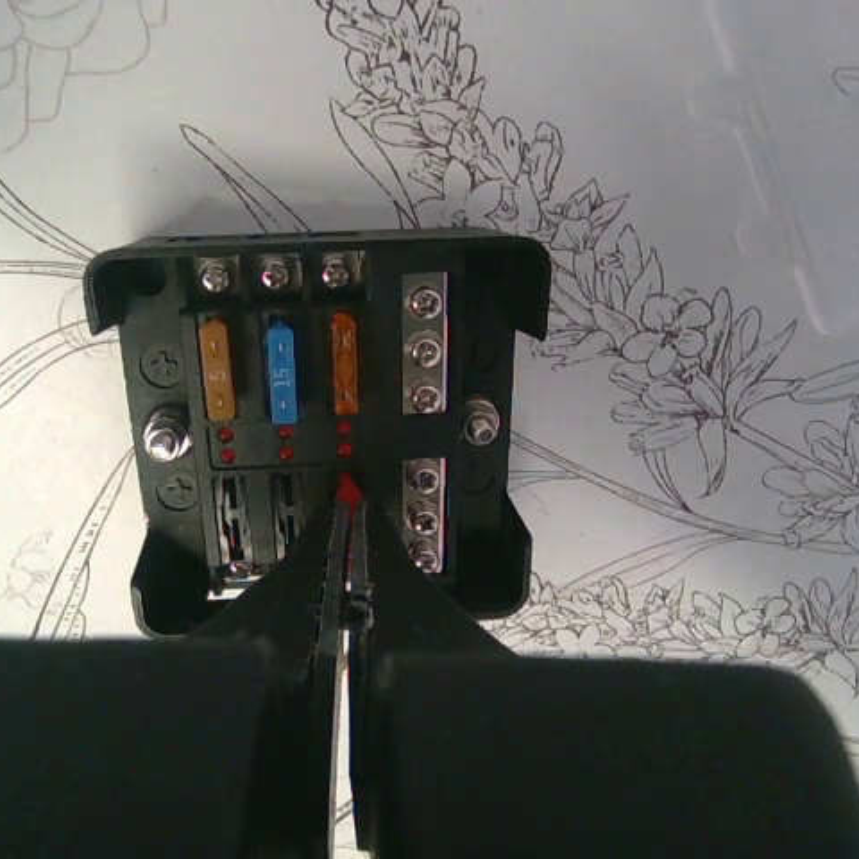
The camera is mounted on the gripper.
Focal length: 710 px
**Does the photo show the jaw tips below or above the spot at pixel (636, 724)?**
Above.

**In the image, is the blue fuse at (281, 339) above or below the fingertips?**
Above.

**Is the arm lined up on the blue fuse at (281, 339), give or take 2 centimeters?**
No.

